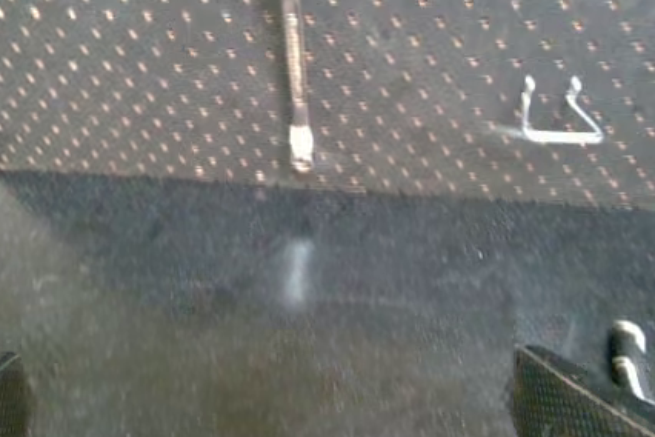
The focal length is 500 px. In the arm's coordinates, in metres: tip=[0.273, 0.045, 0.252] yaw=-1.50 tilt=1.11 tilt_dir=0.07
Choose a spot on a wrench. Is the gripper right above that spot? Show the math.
Wrench: pixel (294, 50)
Spot straight below the gripper: below the picture
Gap right in the picture ~ 0.007 m
Gap up in the picture ~ 0.239 m
Picture right, in the arm's axes = (cos(yaw), sin(yaw)) = (cos(-1.50), sin(-1.50)) = (0.071, -0.997)
Picture up, in the arm's axes = (-sin(yaw), cos(yaw)) = (0.997, 0.071)
Move = gap right * picture right + gap up * picture up = 0.007 * (0.071, -0.997) + 0.239 * (0.997, 0.071) = (0.239, 0.010) m
Target = tip + move = (0.273, 0.045) + (0.239, 0.010) = (0.512, 0.055) m
Length of the move = sqrt(0.239**2 + 0.010**2) = 0.239 m
Lined up (within 0.02 m)? 0.239 >= 0.02, so no
